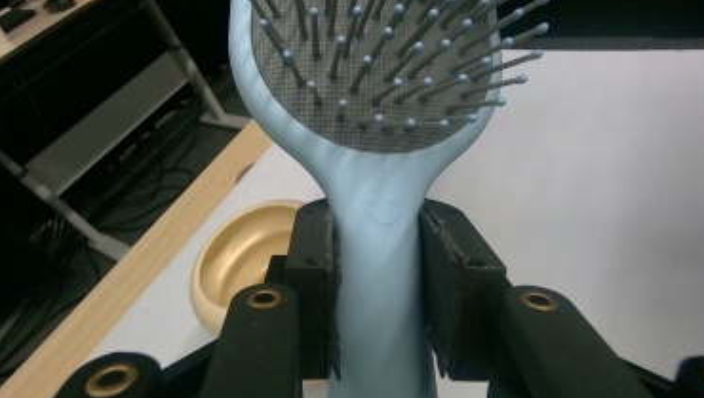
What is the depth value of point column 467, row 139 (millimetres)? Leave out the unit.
92
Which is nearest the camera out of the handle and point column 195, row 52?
handle
